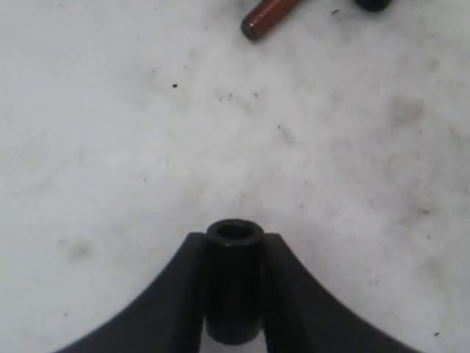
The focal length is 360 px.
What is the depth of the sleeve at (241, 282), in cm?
10.7
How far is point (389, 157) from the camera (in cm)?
14.7
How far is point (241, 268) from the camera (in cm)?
10.3
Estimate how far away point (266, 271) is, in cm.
10.3
